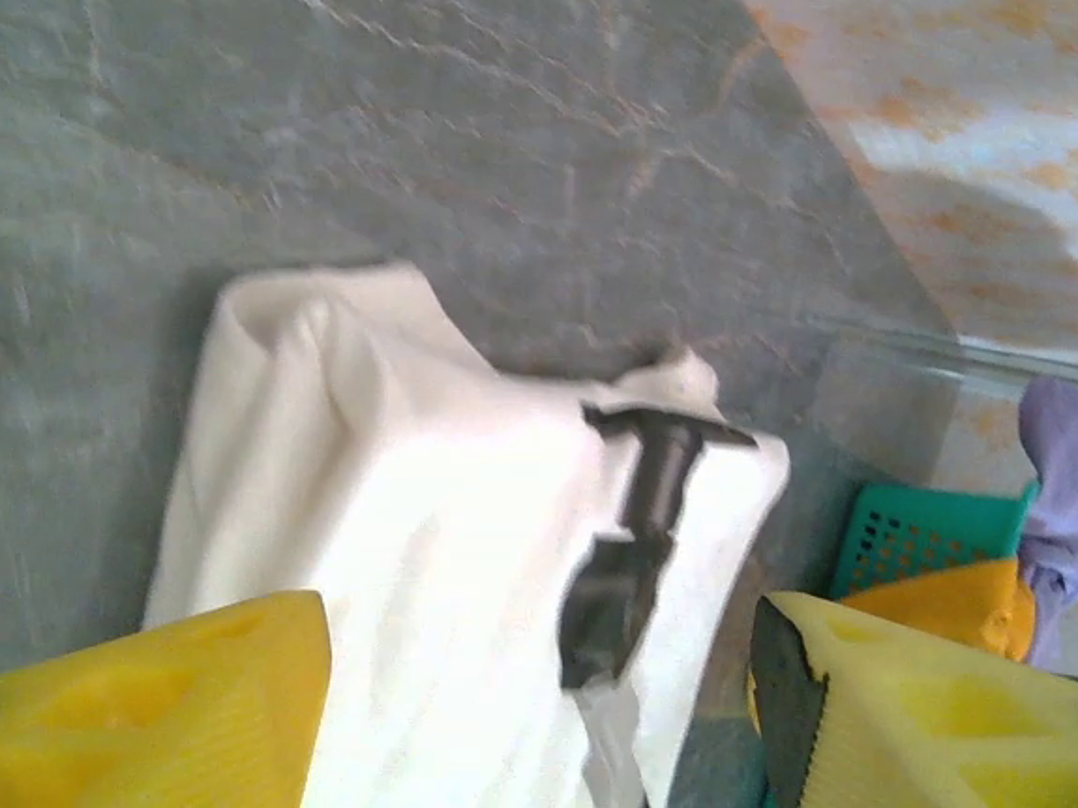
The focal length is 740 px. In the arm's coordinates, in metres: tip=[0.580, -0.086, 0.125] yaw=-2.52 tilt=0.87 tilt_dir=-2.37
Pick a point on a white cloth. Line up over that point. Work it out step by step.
White cloth: at (362, 465)
Spot straight below the gripper: (196, 432)
Offset right in the picture ~ 0.020 m
Offset up in the picture ~ -0.006 m
Picture right, in the arm's axes = (cos(yaw), sin(yaw)) = (cos(-2.52), sin(-2.52)) = (-0.813, -0.582)
Picture up, in the arm's axes = (-sin(yaw), cos(yaw)) = (0.582, -0.813)
Move = offset right * picture right + offset up * picture up = 0.020 * (-0.813, -0.582) + (-0.006) * (0.582, -0.813) = (-0.020, -0.007) m
Target = tip + move = (0.580, -0.086) + (-0.020, -0.007) = (0.560, -0.093) m
Distance to move = sqrt((-0.020)**2 + (-0.007)**2) = 0.021 m
Already lined up (within 0.02 m)? 0.021 >= 0.02, so no
